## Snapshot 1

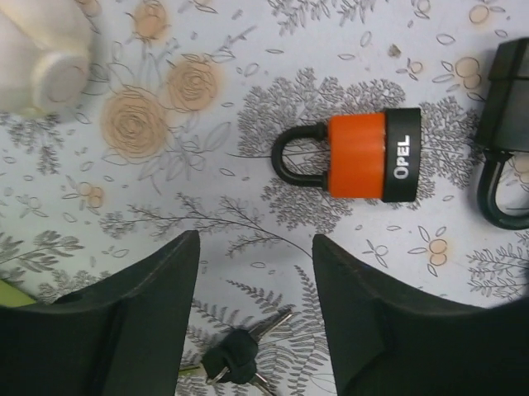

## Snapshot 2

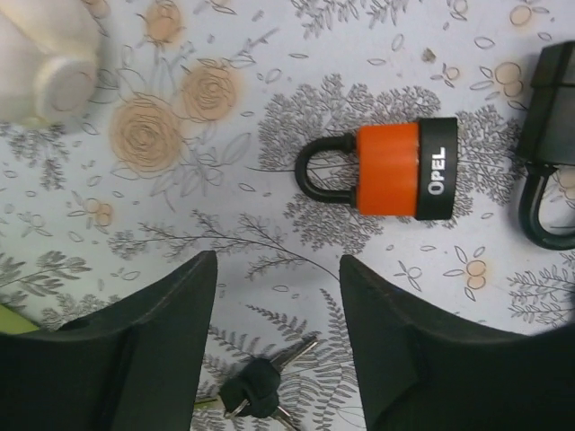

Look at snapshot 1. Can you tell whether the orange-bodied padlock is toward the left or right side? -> right
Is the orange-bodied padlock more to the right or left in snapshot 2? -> right
